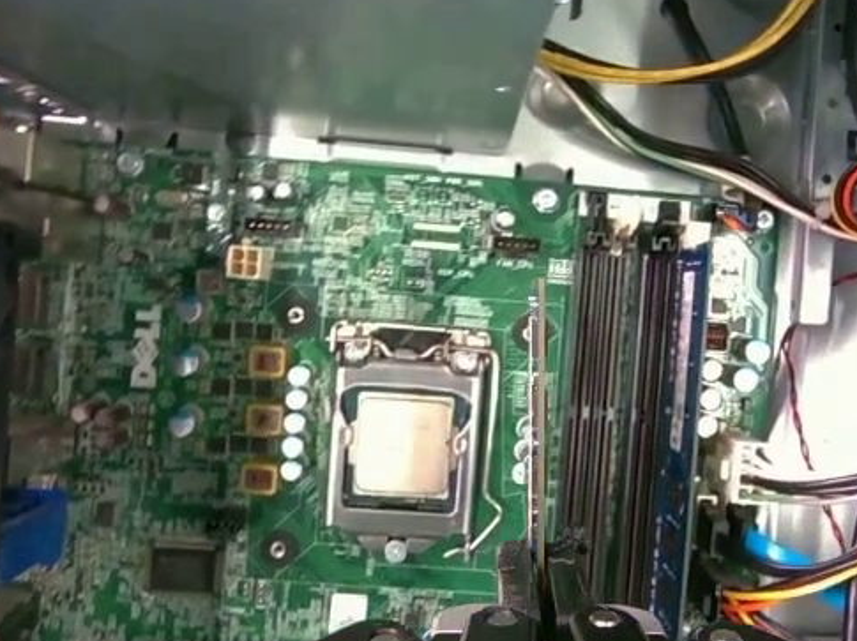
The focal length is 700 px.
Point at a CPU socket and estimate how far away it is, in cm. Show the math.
Position in the image: (414, 399)
Edge pixels: (408, 549), (413, 327)
Size in the image = sqrt((413 - 408)^2 + (549 - 327)^2) = 222 px
Real size ≈ 7.1 cm
Distance from the camera = focal length * real size / size in the image = 700 * 7.1 / 222 = 22.4 cm
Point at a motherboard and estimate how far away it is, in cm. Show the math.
Position in the image: (283, 364)
Edge pixels: (20, 417), (693, 484)
Size in the image = sqrt((693 - 20)^2 + (484 - 417)^2) = 676 px
Real size ≈ 20.1 cm
Distance from the camera = focal length * real size / size in the image = 700 * 20.1 / 676 = 20.8 cm
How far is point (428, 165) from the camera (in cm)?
23.2
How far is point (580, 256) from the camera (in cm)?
22.1
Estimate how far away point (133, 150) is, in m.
0.221
